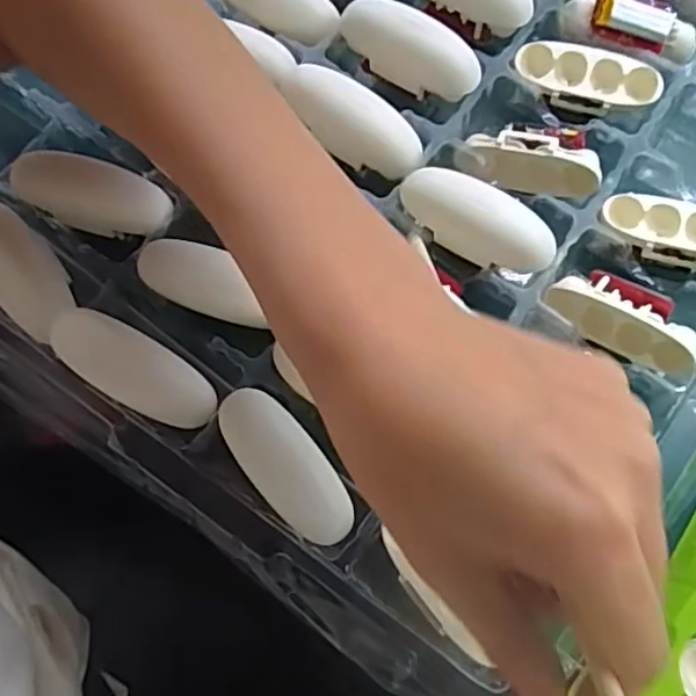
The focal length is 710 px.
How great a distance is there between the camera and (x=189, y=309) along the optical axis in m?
0.295

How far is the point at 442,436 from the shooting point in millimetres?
157

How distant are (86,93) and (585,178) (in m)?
0.197

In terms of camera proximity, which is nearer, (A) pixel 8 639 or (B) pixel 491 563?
(B) pixel 491 563

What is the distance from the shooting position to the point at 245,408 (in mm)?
265

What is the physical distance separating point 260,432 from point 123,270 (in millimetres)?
93

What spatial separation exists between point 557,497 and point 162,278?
0.637ft

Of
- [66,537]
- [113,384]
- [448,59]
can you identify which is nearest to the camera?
[113,384]

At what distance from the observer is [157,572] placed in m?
0.543

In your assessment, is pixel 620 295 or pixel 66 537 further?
pixel 66 537

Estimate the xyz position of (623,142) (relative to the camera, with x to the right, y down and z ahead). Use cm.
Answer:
(12.1, -9.0, 30.7)

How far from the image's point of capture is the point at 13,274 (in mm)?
290

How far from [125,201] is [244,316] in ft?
0.223

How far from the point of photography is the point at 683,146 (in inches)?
13.23

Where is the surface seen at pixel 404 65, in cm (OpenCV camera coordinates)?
(2.6, -12.6, 31.9)

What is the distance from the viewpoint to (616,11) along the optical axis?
321 mm

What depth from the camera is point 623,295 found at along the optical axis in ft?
0.932

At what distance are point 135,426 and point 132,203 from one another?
93 millimetres

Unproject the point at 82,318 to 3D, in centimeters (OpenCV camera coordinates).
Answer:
(-10.0, -1.1, 27.5)

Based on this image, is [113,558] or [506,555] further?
[113,558]

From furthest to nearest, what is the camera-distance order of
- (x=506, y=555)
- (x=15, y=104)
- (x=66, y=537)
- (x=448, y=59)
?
(x=66, y=537) → (x=15, y=104) → (x=448, y=59) → (x=506, y=555)

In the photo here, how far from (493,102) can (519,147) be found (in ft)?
0.099

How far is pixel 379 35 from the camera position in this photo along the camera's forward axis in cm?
31.7
